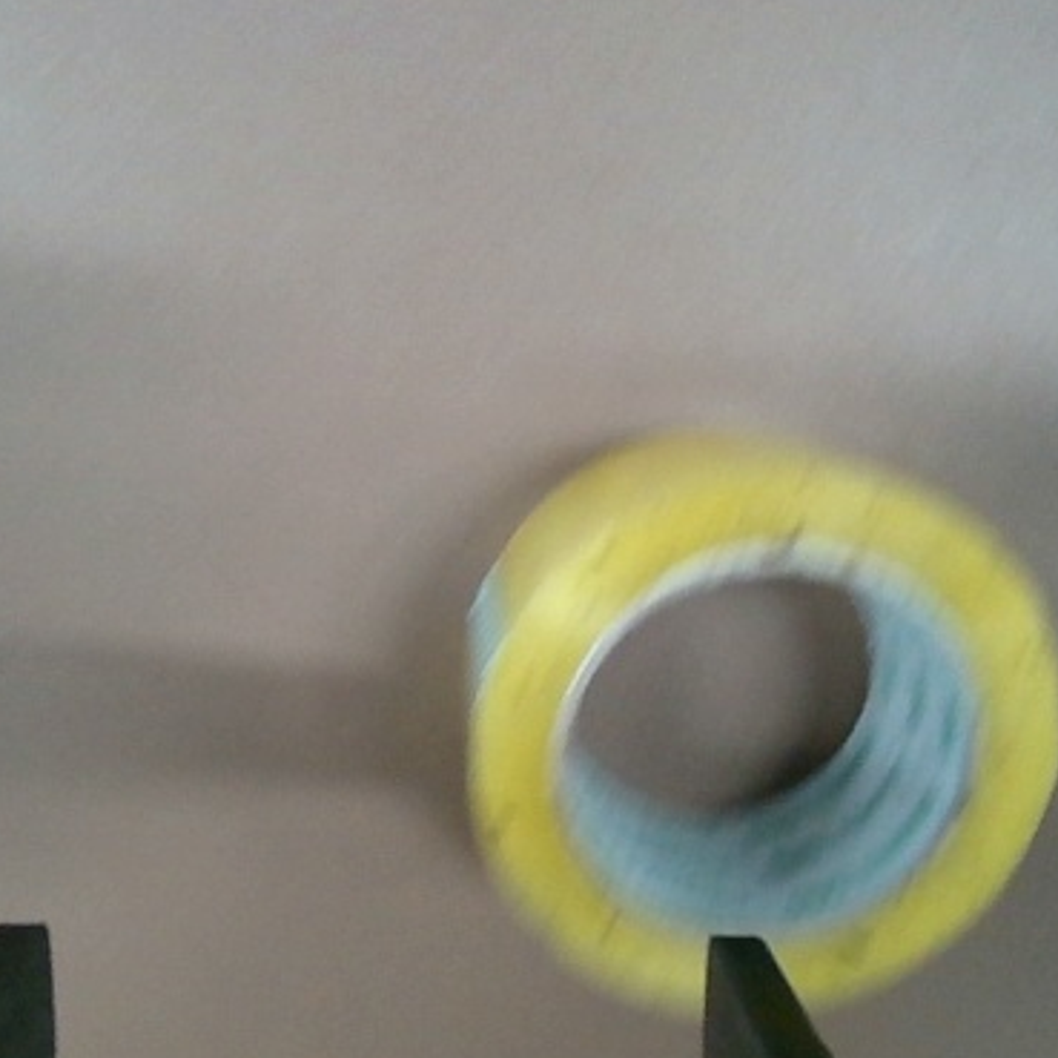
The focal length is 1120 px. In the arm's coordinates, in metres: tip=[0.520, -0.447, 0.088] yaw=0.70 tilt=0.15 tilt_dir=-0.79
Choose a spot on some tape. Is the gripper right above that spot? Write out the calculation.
Tape: at (766, 718)
Where the gripper would land: (400, 752)
Gap right in the image ≈ 0.084 m
Gap up in the image ≈ 0.006 m
Image right, in the arm's axes = (cos(yaw), sin(yaw)) = (cos(0.70), sin(0.70)) = (0.765, 0.644)
Image up, in the arm's axes = (-sin(yaw), cos(yaw)) = (-0.644, 0.765)
Move = gap right · image right + gap up · image up = 0.084 · (0.765, 0.644) + 0.006 · (-0.644, 0.765) = (0.060, 0.059) m
Target = tip + move = (0.520, -0.447) + (0.060, 0.059) = (0.580, -0.388) m
Length of the move = √(0.060² + 0.059²) = 0.084 m
Lined up (within 0.02 m)? 0.084 ≥ 0.02, so no
